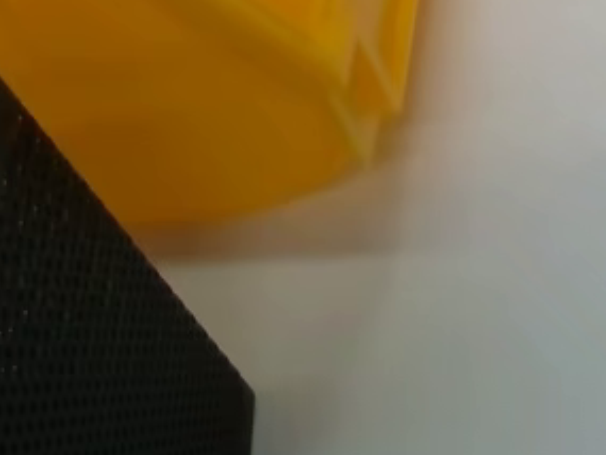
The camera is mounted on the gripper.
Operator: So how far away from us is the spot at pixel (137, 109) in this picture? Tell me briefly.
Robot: 271 mm.
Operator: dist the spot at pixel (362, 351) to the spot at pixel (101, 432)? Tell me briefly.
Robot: Looks like 84 mm.
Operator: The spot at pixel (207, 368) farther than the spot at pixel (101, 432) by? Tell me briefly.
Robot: Just about 47 mm.
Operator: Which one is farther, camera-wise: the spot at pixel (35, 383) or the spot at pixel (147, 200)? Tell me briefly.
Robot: My answer is the spot at pixel (147, 200).
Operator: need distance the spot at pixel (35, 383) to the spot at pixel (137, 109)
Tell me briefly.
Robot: I get 93 mm.
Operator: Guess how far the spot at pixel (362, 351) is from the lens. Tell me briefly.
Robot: Depth: 279 mm.
